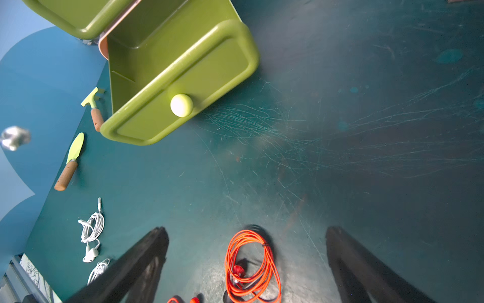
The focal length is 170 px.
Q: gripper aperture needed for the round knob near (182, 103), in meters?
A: I'd put it at 0.024 m.
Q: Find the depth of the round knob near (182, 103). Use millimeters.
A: The camera is 187 mm from the round knob near (182, 103).
